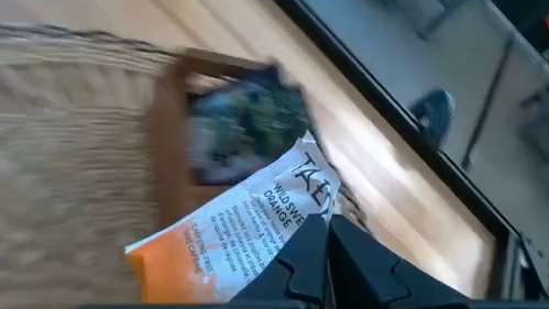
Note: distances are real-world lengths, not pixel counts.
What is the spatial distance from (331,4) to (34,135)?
238.0 centimetres

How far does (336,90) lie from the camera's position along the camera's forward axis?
386 millimetres

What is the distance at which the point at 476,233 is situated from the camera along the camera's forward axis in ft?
1.263

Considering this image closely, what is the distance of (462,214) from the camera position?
0.390 meters

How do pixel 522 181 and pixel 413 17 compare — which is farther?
pixel 413 17

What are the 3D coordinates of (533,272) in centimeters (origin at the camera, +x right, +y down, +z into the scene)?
(29.0, 13.2, 37.3)

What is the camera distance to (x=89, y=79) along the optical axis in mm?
244

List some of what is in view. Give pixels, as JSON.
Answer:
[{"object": "white-and-orange tea sachet", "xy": [235, 238]}]

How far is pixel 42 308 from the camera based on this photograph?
171 millimetres

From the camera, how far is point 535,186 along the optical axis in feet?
8.494

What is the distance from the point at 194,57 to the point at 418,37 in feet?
9.669

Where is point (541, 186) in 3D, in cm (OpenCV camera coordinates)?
(212.1, 25.1, 265.5)

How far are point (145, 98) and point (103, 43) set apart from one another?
0.167 ft

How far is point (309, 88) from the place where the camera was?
0.365 meters

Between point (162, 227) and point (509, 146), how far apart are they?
3.170 metres

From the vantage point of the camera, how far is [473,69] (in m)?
3.058

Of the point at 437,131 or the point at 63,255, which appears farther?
the point at 437,131

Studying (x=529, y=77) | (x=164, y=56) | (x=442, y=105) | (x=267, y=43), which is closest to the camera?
(x=164, y=56)
